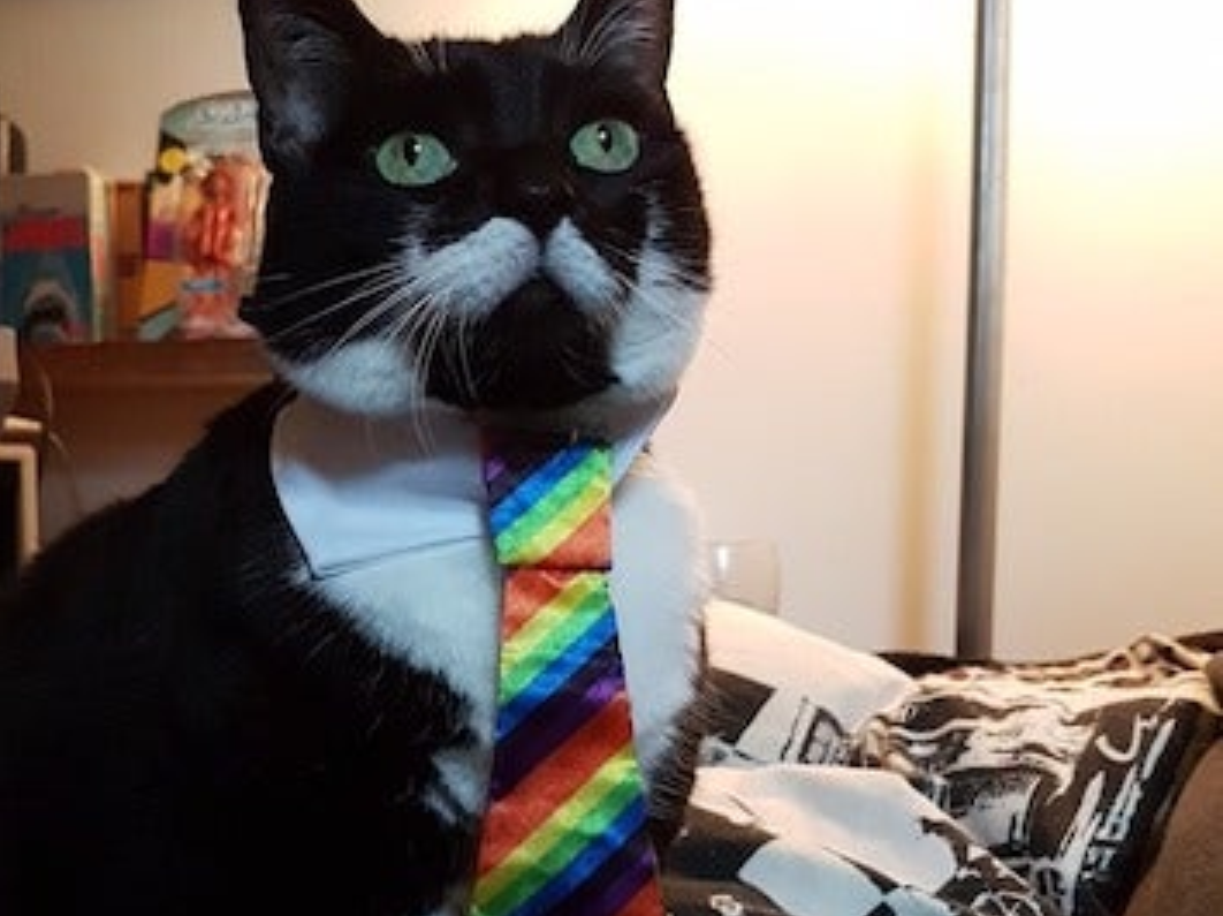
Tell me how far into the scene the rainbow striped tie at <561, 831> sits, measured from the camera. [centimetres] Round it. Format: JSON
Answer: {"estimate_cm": 62}
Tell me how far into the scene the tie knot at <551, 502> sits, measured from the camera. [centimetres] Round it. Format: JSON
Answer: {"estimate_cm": 62}
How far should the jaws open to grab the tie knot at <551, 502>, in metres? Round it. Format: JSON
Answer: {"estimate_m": 0.04}
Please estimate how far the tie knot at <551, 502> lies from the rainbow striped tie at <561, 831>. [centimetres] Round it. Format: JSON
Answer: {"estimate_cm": 8}
